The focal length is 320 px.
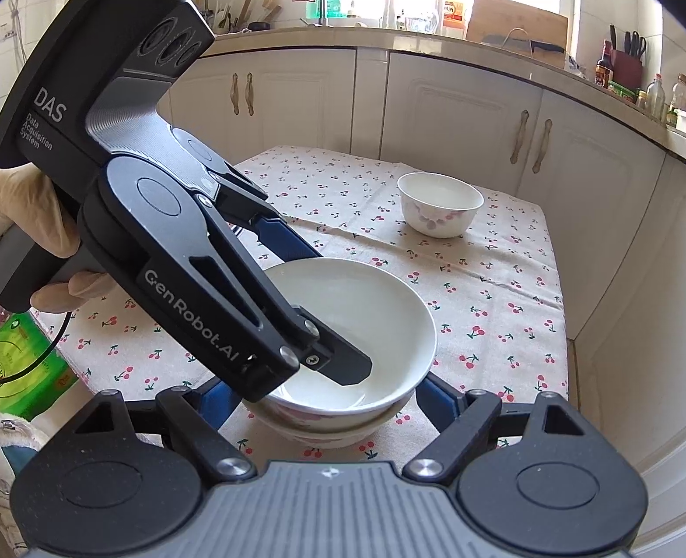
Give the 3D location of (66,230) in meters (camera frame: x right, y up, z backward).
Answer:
(-0.101, 0.020, -0.087)

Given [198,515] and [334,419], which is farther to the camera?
[334,419]

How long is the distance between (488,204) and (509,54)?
384 millimetres

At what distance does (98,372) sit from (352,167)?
51.3cm

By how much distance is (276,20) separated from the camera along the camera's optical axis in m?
1.100

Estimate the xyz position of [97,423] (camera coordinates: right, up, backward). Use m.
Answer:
(-0.067, -0.038, -0.063)

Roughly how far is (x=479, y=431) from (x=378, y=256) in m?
0.291

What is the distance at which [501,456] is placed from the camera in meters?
0.054

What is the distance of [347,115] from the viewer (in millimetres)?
810

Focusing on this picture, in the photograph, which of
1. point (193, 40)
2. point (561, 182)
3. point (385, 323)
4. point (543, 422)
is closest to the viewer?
point (543, 422)

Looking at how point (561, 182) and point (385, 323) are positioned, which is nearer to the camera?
point (385, 323)

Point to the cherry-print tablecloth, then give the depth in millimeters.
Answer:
(495, 294), 312 millimeters

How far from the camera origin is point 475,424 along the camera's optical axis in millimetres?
73

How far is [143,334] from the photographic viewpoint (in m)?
0.247

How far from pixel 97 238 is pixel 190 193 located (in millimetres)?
48

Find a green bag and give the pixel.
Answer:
(19, 365)

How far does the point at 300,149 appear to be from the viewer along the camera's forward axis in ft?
2.114

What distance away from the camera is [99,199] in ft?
0.220

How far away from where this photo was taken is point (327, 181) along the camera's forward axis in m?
0.518
